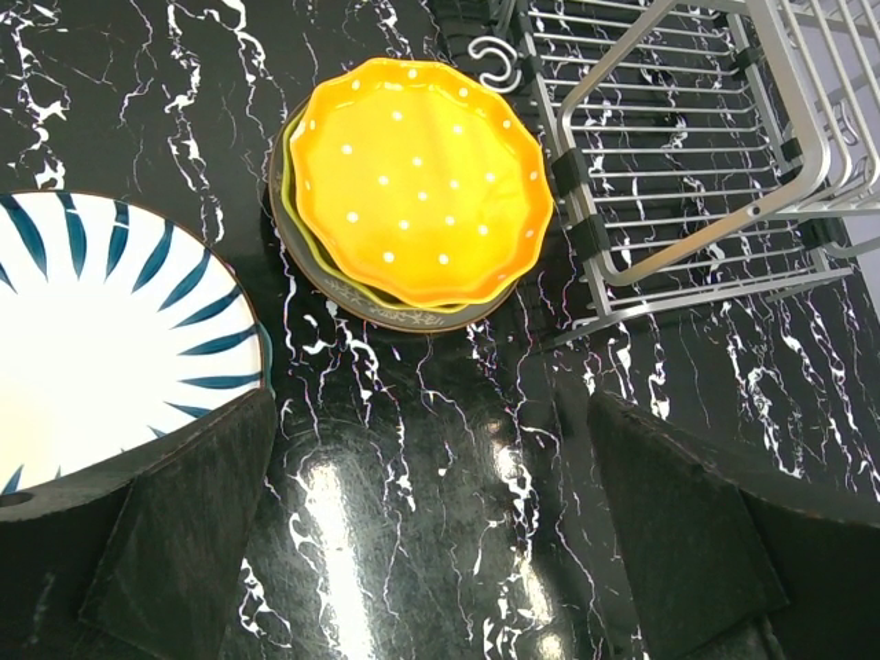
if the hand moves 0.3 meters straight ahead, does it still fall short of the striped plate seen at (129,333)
no
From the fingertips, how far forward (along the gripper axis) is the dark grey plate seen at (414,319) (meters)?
approx. 0.176 meters
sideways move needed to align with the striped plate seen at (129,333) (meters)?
left by 0.180 meters
